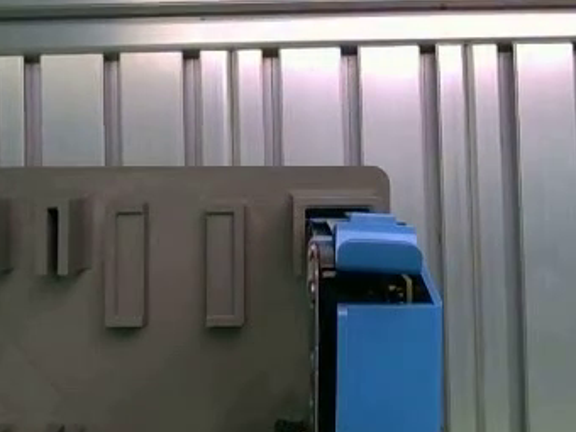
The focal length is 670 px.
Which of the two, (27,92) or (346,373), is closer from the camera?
(346,373)

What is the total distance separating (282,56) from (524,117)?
127mm

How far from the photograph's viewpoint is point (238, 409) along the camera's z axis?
13.16 inches

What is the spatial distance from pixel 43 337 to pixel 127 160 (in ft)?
0.311

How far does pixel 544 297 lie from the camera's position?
13.27 inches

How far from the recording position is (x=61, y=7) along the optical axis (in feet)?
1.087

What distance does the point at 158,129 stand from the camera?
33.4 cm

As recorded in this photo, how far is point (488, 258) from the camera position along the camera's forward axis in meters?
0.336

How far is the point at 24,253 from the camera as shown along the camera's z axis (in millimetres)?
329

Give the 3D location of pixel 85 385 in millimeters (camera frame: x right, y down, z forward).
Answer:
(-97, 81, 335)

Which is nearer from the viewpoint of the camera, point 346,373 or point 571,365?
point 346,373

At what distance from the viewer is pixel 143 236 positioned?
1.059ft

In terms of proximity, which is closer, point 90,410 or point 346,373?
point 346,373

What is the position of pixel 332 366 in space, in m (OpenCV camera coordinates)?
(0.009, 0.029, 0.131)

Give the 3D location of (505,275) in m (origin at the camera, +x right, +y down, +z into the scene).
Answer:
(0.110, 0.030, 0.337)

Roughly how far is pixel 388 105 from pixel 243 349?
140mm

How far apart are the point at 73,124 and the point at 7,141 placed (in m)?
0.034

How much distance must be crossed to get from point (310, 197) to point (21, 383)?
16.7 centimetres

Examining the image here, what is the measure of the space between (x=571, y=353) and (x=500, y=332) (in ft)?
0.126

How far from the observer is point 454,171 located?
0.334 meters

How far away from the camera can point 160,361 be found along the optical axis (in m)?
0.333
